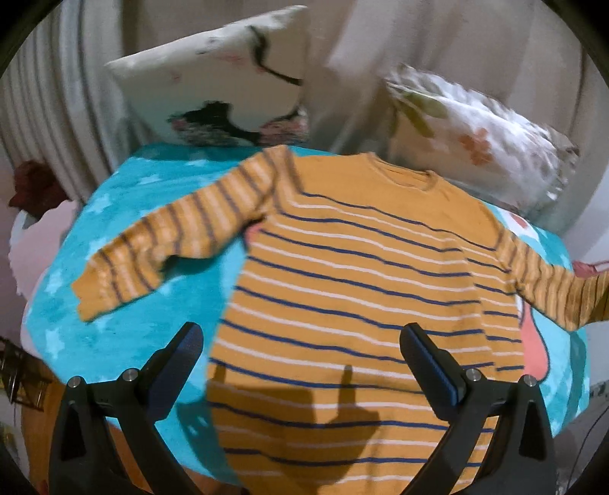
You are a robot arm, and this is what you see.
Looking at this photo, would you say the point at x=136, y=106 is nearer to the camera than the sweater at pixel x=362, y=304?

No

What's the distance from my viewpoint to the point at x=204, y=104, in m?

The camera is 0.287 m from the point at x=204, y=104.

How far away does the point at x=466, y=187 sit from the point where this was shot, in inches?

Maybe 14.5 in.

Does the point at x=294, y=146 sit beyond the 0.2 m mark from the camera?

Yes

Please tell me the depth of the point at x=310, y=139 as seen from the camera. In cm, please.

It's about 43.5 cm away.

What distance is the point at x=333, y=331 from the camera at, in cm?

The camera is 21.5 cm from the point at x=333, y=331.

